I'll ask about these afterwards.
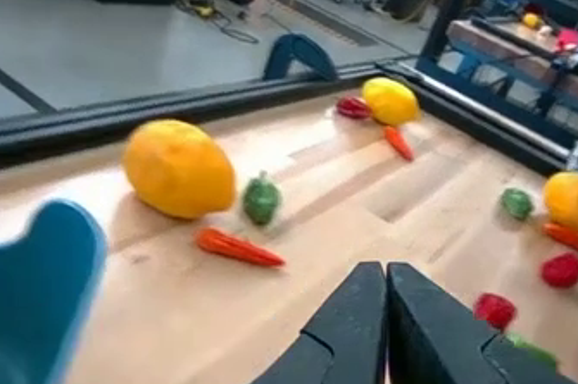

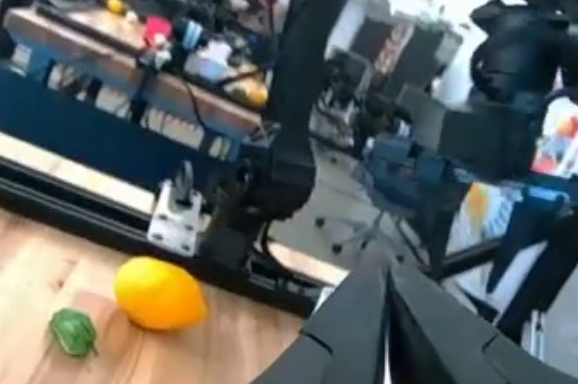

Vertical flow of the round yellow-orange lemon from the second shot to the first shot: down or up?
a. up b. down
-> a. up
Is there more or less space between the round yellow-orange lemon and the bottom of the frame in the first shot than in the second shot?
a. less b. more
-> b. more
